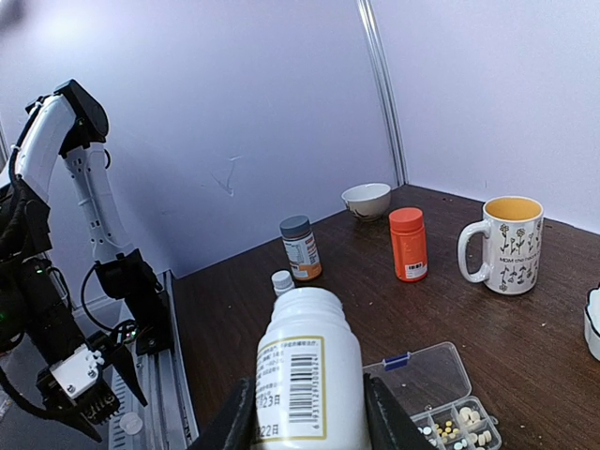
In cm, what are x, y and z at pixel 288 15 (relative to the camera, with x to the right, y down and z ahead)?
(-4.3, -54.0, 70.8)

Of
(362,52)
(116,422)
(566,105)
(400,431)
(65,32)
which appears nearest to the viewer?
(400,431)

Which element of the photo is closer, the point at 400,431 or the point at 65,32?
the point at 400,431

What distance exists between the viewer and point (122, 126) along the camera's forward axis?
2.015 feet

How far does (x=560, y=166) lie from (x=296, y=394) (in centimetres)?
67.0

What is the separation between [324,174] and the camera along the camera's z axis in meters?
0.862

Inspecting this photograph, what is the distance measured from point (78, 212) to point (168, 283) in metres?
0.275

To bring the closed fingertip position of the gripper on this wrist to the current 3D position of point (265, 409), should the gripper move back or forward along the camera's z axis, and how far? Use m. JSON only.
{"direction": "back", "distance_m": 0.021}

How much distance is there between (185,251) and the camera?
29.36 inches

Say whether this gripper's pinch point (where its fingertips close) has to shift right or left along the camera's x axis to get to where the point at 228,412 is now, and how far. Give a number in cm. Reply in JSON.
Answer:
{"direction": "left", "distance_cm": 2.1}

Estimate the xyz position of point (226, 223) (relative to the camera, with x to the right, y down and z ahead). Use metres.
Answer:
(-0.194, 0.002, 0.776)

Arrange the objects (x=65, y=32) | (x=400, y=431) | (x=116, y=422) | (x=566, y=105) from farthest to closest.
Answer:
(x=65, y=32)
(x=566, y=105)
(x=116, y=422)
(x=400, y=431)

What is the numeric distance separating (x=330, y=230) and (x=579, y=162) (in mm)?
568

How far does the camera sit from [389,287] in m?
0.484

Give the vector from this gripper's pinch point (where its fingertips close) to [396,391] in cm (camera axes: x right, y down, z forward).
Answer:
(9.7, 12.8, 21.0)

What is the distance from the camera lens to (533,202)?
0.362 m

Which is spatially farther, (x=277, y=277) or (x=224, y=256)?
(x=224, y=256)

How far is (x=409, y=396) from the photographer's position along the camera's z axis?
29.1cm

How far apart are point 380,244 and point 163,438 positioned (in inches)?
19.84

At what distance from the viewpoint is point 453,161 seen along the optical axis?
29.74 inches

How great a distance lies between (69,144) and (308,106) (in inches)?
22.97

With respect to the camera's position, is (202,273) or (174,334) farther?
(202,273)

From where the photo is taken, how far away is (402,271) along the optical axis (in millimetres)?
478

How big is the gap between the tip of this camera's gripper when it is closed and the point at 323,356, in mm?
23

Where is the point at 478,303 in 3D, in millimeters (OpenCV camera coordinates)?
(242, 112, 389)

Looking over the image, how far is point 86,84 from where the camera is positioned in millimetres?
548

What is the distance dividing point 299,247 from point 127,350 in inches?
12.60
